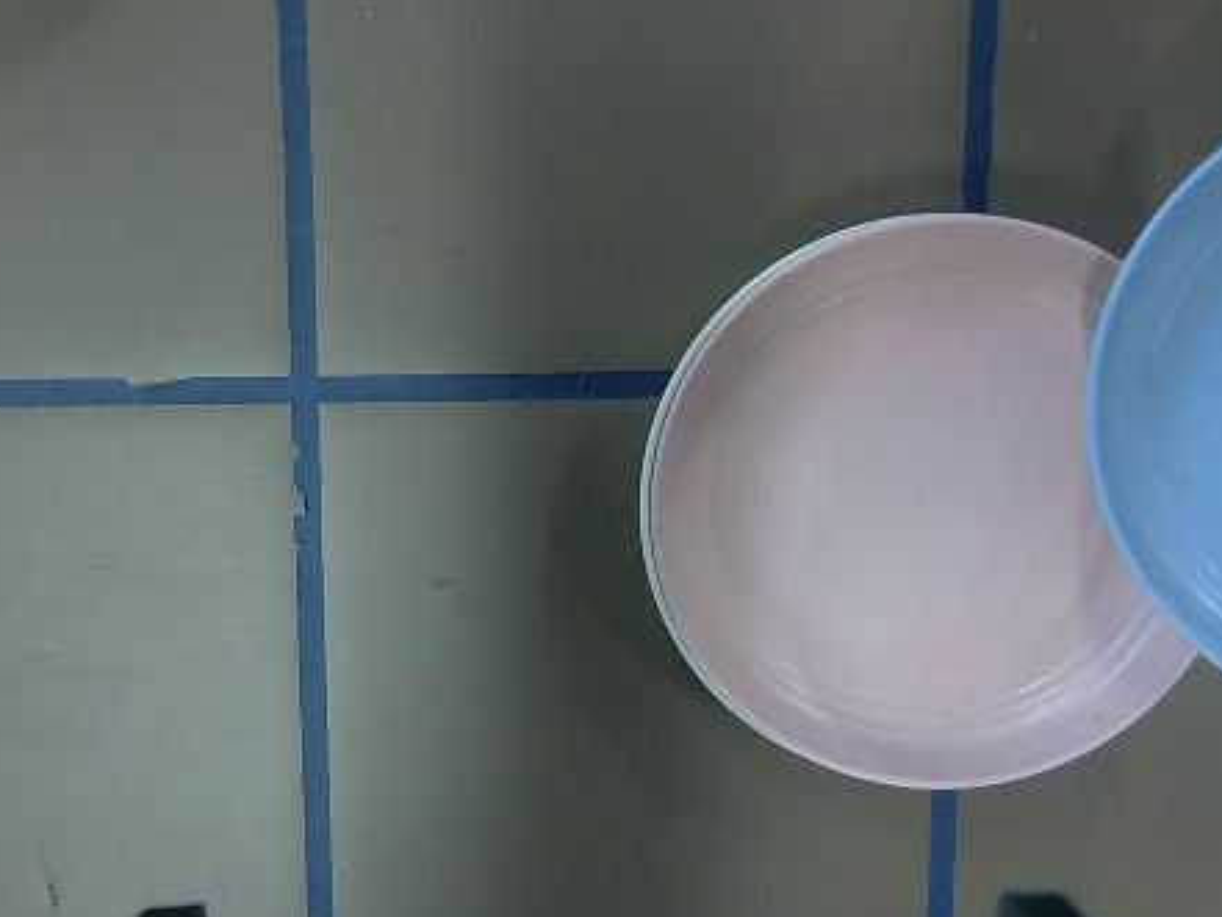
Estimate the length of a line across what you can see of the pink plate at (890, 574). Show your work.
True size ≈ 20.5 cm
Opposite edges: (845, 231), (955, 785)
Apparent size = sqrt((955 - 845)^2 + (785 - 231)^2) = 565 px
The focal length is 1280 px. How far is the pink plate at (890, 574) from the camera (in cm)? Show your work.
Depth = focal length * true size / apparent size = 1280 * 20.5 / 565 = 46.4 cm
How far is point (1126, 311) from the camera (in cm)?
41.7
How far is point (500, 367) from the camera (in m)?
0.469
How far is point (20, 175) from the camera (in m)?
0.456
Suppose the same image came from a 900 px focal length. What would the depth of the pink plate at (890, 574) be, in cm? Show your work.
Depth = focal length * true size / apparent size = 900 * 20.5 / 565 = 32.7 cm
